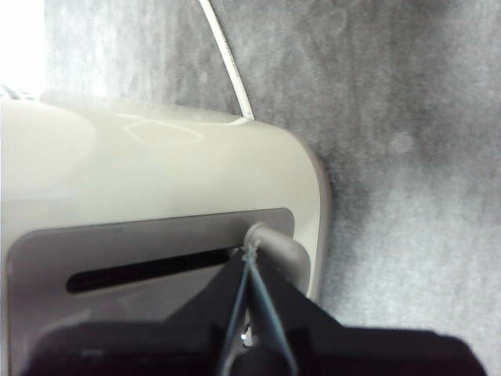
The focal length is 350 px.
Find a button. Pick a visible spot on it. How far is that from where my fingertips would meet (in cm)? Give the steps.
Where the fingertips would meet: at (256, 254), depth ≈ 13.4 cm
Button: at (275, 244), depth ≈ 13.6 cm
Ahead = object depth − fingertip depth = 13.6 − 13.4 = 0.2 cm
Right of the fingertips ≈ 0.8 cm
Down from the fingertips ≈ -0.4 cm
Total distance = √(ahead² + right² + down²) = √(0.2² + 0.8² + (-0.4)²) = 0.9 cm
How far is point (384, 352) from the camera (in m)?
0.054
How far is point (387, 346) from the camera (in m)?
0.056
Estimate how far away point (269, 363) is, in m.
0.079
